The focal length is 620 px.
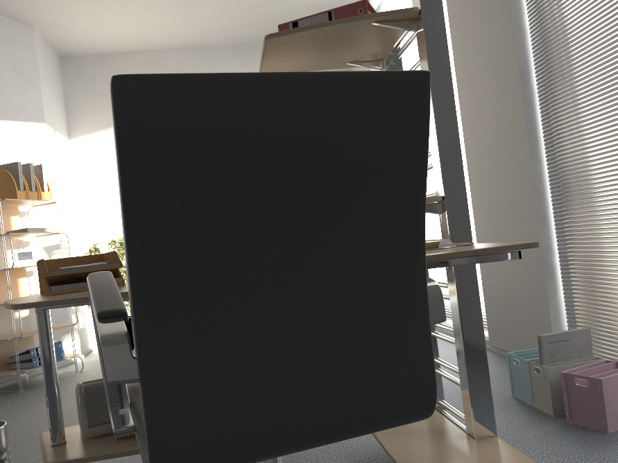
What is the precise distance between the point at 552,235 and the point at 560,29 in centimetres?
98

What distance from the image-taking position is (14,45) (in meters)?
5.24

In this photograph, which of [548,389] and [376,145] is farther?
[548,389]

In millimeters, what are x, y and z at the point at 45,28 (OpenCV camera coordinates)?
(-2351, -1815, 5508)

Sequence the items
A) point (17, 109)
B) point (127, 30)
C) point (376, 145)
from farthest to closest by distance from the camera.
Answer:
point (127, 30), point (17, 109), point (376, 145)

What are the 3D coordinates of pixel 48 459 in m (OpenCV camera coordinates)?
(-0.73, 0.64, 1.72)

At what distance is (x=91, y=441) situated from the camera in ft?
6.07

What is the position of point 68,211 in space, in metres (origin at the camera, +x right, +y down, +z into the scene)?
(-2.30, -0.20, 5.89)

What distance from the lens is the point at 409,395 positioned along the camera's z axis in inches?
40.7

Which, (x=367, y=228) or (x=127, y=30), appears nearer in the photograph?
(x=367, y=228)

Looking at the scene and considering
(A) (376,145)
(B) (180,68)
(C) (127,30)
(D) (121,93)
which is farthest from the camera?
(B) (180,68)

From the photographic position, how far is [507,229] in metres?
3.40

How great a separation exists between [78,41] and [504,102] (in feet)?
14.3

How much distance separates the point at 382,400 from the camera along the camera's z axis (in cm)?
101

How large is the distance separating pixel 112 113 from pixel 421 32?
1336mm

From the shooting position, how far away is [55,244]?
539 cm

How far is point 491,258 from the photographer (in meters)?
1.51

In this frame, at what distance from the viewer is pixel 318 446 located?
3.30ft

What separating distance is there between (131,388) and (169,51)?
5727 millimetres

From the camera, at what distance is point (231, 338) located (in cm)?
92

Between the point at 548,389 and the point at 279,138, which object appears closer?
the point at 279,138

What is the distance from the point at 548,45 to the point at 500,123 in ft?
1.74

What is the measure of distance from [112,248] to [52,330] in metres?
4.57
